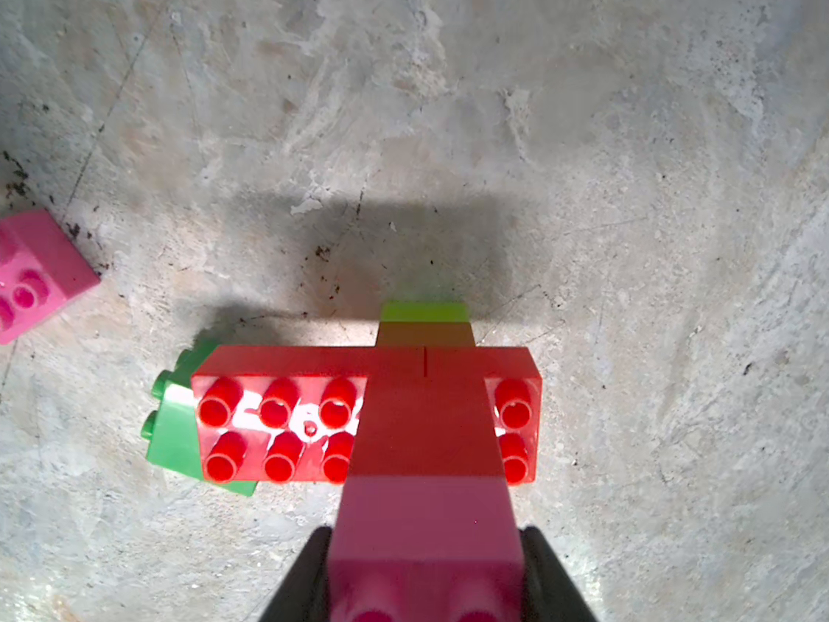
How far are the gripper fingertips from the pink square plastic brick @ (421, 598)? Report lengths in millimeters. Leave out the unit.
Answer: 16
